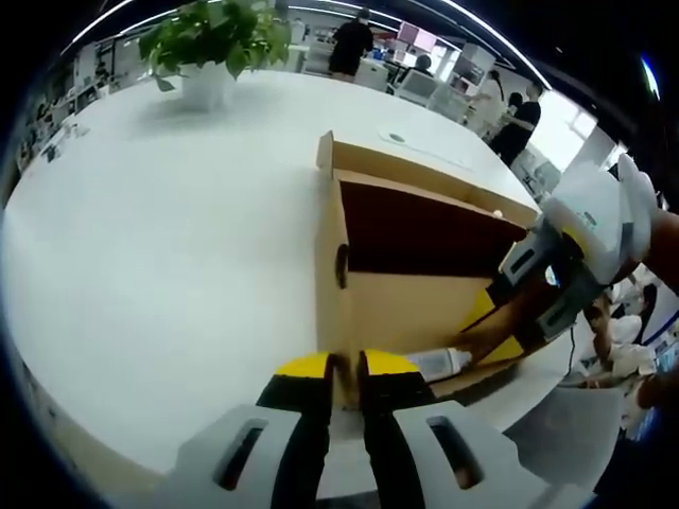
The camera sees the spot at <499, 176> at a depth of 0.64m.
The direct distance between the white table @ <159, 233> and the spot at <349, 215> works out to 0.21m.
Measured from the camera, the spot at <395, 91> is 2.00m away.
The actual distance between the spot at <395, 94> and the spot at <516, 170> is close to 2.94m.
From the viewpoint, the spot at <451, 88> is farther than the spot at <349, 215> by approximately 2.29m.
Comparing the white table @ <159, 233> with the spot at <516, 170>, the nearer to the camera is the white table @ <159, 233>.
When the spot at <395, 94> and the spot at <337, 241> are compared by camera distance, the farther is the spot at <395, 94>.
